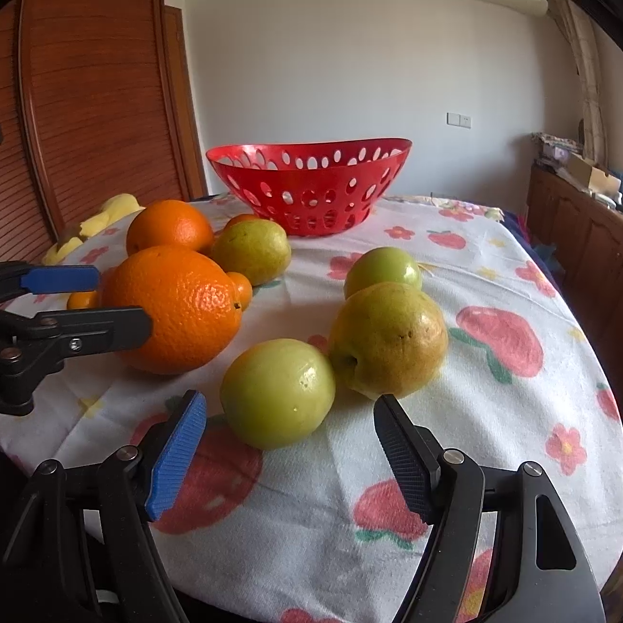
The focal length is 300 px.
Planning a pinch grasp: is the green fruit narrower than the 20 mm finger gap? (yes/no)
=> no
